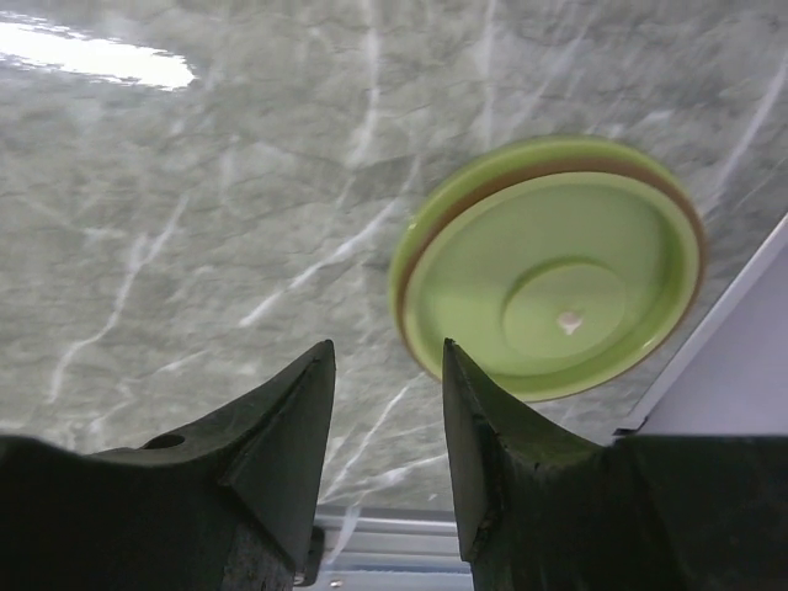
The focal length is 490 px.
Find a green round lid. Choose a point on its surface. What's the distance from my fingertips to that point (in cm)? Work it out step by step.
Where the fingertips would meet: at (385, 353), depth ≈ 14.9 cm
Green round lid: at (559, 277), depth ≈ 16.8 cm
Forward = object depth - fingertip depth = 16.8 - 14.9 = 1.9 cm
Right of the fingertips ≈ 6.0 cm
Down from the fingertips ≈ -2.4 cm
Straight-line distance = √(forward² + right² + down²) = √(1.9² + 6.0² + (-2.4)²) = 6.7 cm
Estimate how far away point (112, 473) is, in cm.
4.3
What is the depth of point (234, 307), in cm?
18.9
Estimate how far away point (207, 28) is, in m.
0.129
